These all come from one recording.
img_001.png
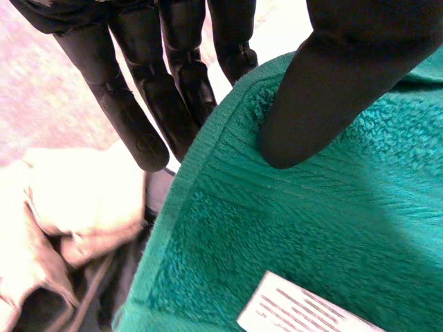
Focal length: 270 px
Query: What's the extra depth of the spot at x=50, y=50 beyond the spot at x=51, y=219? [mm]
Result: 274
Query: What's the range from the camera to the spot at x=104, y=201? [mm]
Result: 241
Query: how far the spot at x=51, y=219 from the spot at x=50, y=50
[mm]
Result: 420
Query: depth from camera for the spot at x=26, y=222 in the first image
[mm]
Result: 243
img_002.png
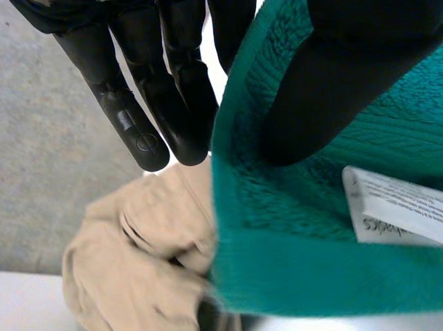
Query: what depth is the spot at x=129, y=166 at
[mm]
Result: 608
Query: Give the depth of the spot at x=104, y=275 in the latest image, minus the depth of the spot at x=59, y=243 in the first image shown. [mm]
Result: 67
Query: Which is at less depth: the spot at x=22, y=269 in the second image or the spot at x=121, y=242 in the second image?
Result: spot at x=121, y=242 in the second image
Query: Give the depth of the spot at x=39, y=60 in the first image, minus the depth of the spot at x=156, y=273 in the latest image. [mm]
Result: 272
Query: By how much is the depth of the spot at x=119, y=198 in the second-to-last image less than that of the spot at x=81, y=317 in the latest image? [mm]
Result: 101
